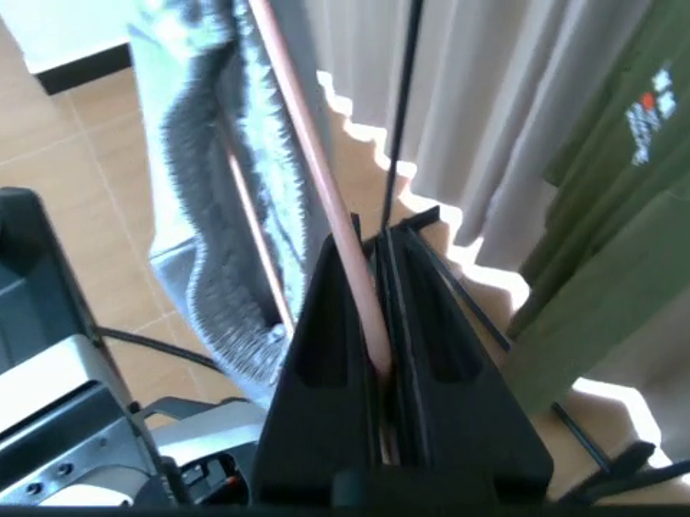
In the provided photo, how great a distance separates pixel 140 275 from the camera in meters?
1.276

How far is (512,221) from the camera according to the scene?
1.041m

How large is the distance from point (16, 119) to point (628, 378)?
2.022 meters

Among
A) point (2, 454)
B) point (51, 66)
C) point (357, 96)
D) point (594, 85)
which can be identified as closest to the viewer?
point (2, 454)

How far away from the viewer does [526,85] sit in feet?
2.617

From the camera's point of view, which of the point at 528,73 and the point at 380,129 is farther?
the point at 380,129

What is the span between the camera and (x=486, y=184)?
3.403 ft

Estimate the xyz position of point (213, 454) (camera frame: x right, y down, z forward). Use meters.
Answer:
(-0.221, 0.331, 0.779)

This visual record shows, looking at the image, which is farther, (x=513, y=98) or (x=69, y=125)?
(x=69, y=125)

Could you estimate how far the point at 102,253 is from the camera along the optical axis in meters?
1.321

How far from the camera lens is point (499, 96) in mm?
877

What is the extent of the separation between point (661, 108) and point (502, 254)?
2.437ft

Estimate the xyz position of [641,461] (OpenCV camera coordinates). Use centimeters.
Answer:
(61.2, 41.9, 96.1)

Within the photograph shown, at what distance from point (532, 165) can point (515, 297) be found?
404 mm

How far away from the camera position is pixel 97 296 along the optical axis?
125.4 cm

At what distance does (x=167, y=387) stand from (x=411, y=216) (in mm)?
762

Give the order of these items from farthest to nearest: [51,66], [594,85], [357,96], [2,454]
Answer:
1. [51,66]
2. [357,96]
3. [594,85]
4. [2,454]

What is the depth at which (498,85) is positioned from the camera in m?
0.856

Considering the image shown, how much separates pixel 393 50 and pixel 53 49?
1314mm

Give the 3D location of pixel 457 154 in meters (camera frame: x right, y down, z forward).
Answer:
(0.253, -0.233, 1.054)

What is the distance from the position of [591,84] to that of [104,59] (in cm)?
166.5

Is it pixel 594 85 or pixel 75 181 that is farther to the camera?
pixel 75 181

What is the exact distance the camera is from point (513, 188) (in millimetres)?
963
